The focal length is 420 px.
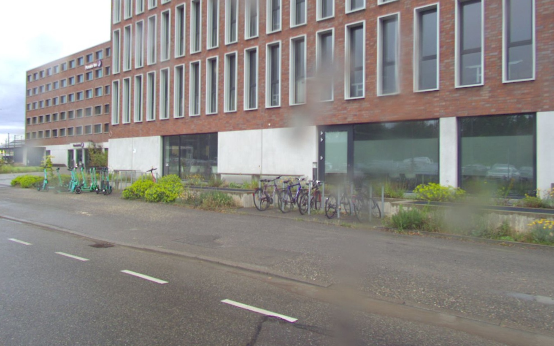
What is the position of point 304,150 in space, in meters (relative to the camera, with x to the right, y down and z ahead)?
(1.15, -0.96, 18.27)

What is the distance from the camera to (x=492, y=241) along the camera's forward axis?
9.45 m

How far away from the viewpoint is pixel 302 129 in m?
18.4

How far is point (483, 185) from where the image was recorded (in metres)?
14.5

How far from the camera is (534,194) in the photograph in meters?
13.7

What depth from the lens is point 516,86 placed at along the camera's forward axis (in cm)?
1365

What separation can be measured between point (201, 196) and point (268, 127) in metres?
5.79

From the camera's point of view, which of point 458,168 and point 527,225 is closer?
point 527,225

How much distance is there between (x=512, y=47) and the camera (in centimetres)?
1393

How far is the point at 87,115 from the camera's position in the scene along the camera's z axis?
6990 cm

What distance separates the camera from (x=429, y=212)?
10.6 metres

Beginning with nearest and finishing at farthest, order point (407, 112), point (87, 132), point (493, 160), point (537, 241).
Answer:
point (537, 241), point (493, 160), point (407, 112), point (87, 132)

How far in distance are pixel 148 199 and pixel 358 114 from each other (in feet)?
28.5

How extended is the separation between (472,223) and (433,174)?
5.45 meters

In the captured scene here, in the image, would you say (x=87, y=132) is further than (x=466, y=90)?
Yes

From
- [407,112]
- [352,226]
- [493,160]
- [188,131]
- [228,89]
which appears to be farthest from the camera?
[188,131]

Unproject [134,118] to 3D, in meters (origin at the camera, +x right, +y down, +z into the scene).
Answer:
(-9.12, -3.37, 25.96)

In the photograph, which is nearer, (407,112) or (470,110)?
(470,110)

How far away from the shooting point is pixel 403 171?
16.0 metres

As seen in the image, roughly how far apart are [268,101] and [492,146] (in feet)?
30.6

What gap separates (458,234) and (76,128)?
7400 centimetres

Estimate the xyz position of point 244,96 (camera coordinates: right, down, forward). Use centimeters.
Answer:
(-160, -363, 2032)

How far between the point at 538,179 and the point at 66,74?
78549 millimetres
